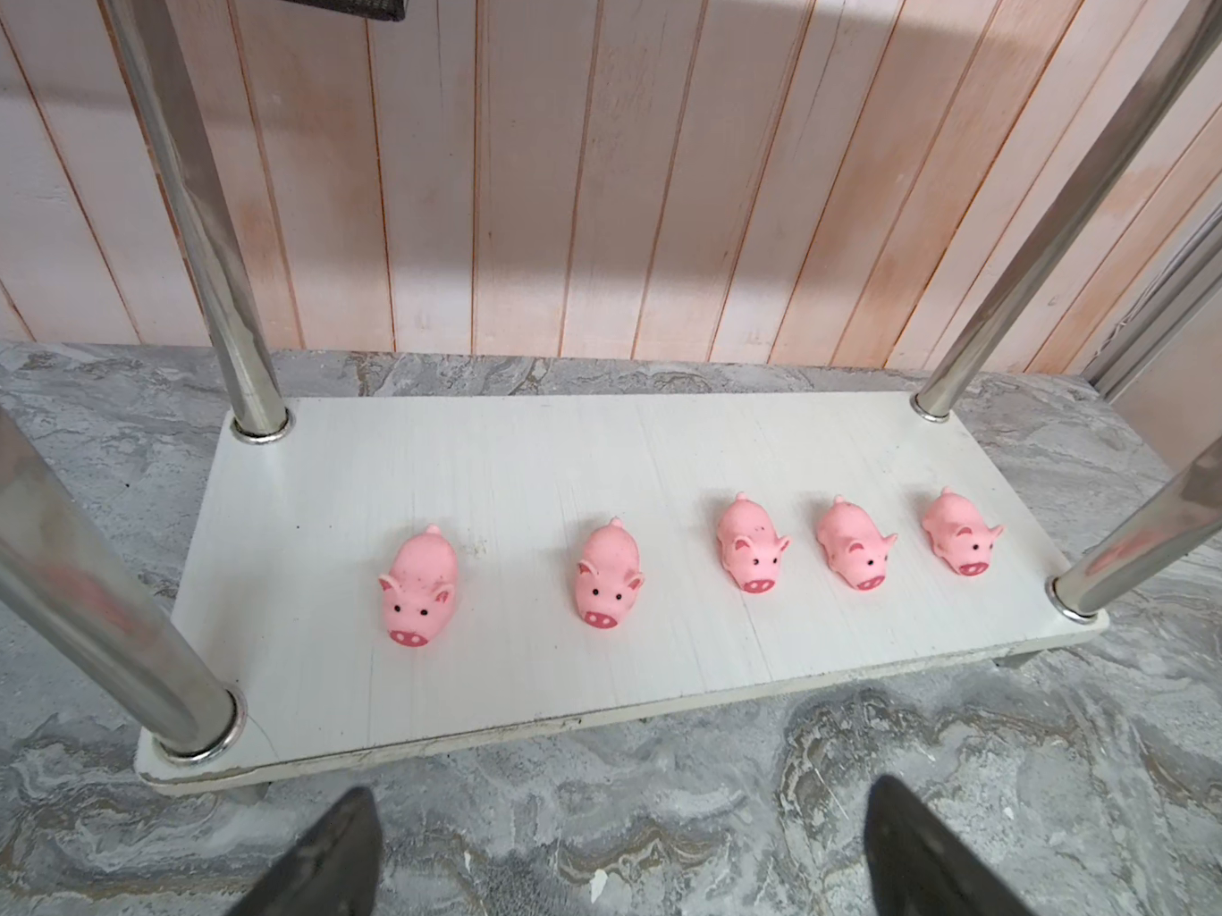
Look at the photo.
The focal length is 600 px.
<question>Swinging the camera to the right, is the pink pig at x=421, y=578 lost from view later or earlier than the middle of the current shot?</question>
<answer>Earlier</answer>
<question>If this image were split down the middle into two tiles, which tile would hold the pink pig, right or left?</question>
<answer>Left</answer>
